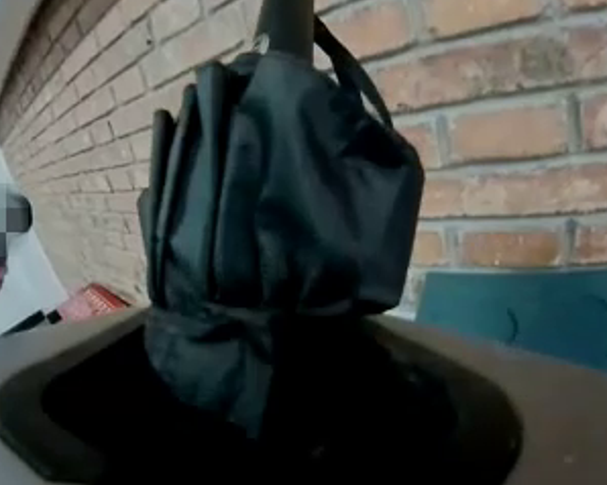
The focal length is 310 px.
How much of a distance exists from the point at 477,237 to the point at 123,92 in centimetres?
60.5

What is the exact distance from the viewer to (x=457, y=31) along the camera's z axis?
0.22 m

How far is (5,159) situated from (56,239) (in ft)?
2.81

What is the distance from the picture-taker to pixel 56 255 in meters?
1.53

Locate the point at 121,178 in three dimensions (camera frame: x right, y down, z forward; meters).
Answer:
(-0.417, -0.132, 0.616)

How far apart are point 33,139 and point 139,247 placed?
754 mm

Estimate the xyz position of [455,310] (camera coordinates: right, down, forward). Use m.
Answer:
(0.149, 0.071, 0.304)

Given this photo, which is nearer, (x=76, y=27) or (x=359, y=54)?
(x=359, y=54)

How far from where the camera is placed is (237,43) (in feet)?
1.03

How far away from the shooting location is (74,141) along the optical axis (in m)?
0.67

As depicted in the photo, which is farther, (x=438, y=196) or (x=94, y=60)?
(x=94, y=60)

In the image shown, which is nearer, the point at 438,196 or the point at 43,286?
the point at 438,196

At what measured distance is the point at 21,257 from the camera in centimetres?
168.8

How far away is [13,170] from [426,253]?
87.01 inches

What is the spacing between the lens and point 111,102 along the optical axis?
49.5cm

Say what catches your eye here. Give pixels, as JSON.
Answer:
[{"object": "umbrella", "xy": [278, 180]}]

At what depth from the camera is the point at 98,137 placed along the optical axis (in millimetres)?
588

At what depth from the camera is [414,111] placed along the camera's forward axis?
0.905ft
